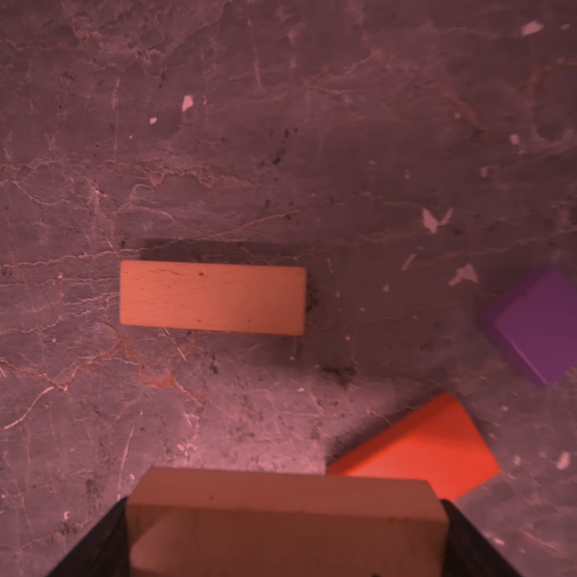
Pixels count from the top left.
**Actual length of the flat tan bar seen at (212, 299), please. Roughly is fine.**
Roughly 0.07m.

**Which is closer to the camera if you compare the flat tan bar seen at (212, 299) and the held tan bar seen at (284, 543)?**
That would be the held tan bar.

